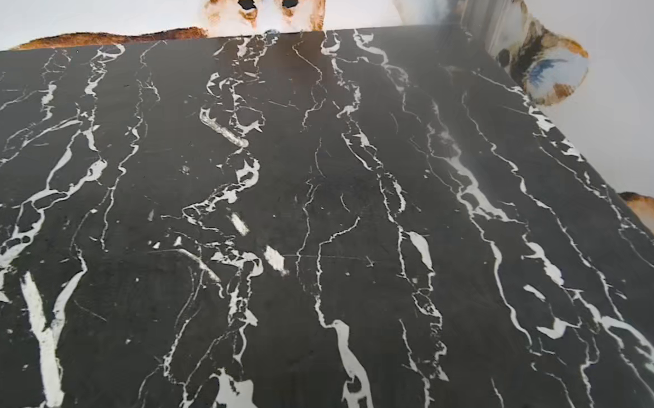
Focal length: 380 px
Q1. depth check: point (291, 35) vs point (161, 356), which is farther
A1. point (291, 35)

Q2. So how far away from us is point (196, 62) in this picture? Report lengths in mm. Number only.
A2. 356

Q3. 580 mm — is point (284, 73) closer than that to the camera? Return a boolean.
A3. True

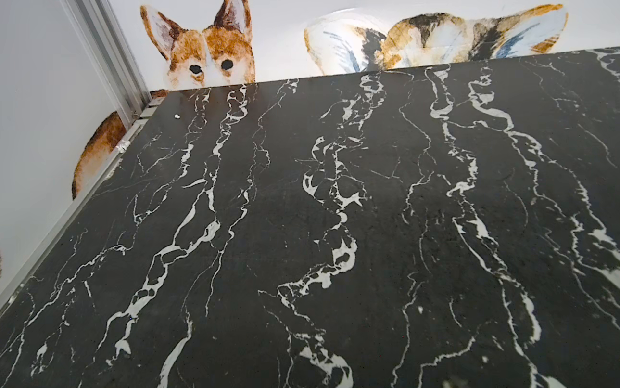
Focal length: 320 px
Q4. depth check: point (49, 92) vs point (321, 357), which is farther
A4. point (49, 92)

Q5. So how far away from us is point (124, 183) in this picture? Report lengths in mm. Number only.
A5. 304

Q6. 290 mm — is point (553, 329) closer than that to the camera? Return a boolean.
A6. True

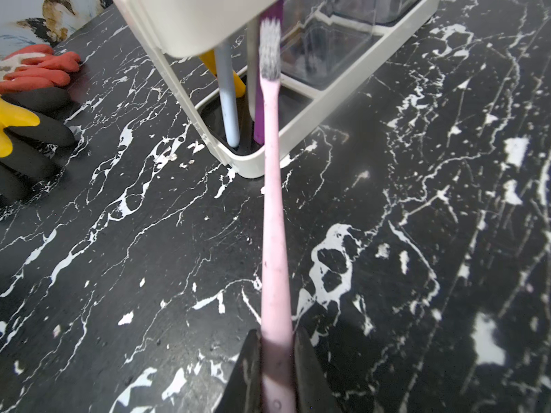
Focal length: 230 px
Q7. depth check: point (458, 393) vs point (422, 114), which is farther
A7. point (422, 114)

Q8. So how far away from us is point (471, 66) in this picture? Report lengths in mm. Number only.
A8. 164

Q9. 200 mm — is point (505, 334) closer than that to the camera? Return a boolean.
A9. True

